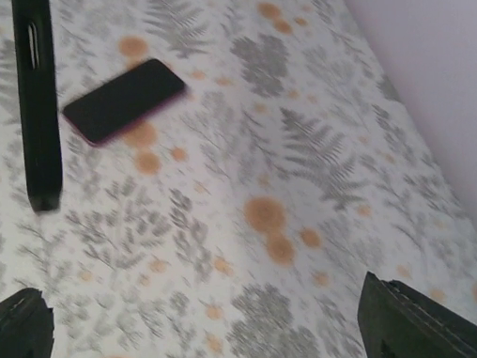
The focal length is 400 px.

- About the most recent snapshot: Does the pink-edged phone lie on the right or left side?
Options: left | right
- left
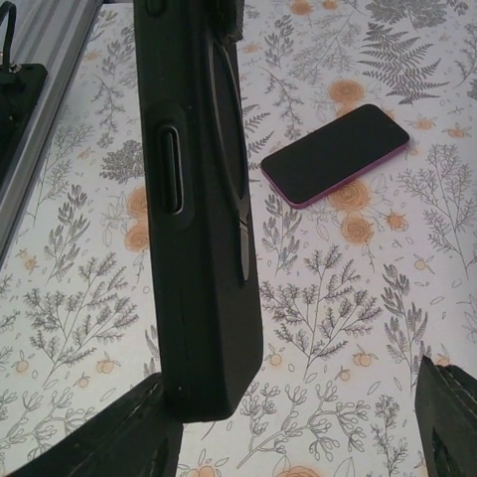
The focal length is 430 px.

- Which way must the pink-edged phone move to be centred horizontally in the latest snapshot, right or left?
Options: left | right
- left
